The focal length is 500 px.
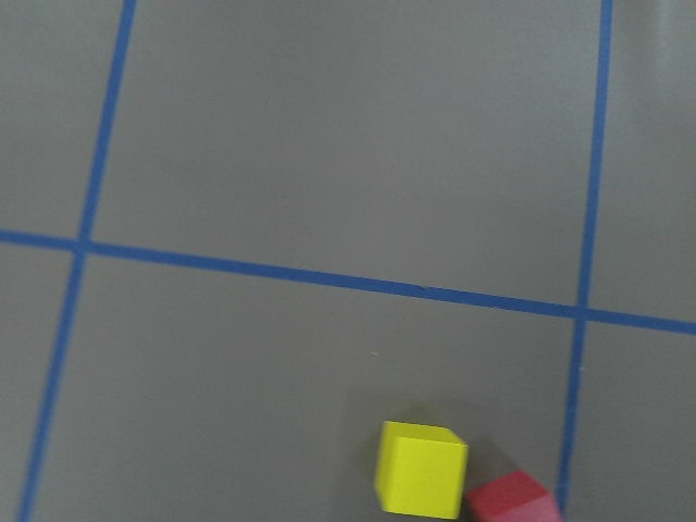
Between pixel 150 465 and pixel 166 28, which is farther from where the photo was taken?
pixel 166 28

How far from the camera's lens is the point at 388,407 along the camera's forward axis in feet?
1.298

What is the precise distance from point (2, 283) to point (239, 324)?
7.16 inches

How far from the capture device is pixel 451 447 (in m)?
0.346

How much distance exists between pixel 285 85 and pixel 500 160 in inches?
7.39

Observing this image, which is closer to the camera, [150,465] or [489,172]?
[150,465]

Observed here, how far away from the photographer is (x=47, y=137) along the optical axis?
15.50 inches

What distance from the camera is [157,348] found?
15.24 inches

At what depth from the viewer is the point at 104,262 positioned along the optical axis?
39.0cm

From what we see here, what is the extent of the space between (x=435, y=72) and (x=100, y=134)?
27.5cm

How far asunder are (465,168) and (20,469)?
16.33 inches

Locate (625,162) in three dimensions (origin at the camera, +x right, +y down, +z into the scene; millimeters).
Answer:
(236, -85, 427)

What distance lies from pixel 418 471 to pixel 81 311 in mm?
276

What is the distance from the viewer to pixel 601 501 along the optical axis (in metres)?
0.402

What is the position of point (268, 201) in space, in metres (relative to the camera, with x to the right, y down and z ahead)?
(-0.064, -0.049, 0.402)

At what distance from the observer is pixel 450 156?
41.6cm

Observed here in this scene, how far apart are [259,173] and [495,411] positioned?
267mm

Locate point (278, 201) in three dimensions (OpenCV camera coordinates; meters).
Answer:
(-0.055, -0.049, 0.403)

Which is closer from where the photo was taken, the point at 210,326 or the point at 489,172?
the point at 210,326

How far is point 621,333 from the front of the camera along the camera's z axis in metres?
0.415

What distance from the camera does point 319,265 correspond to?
40.1 cm
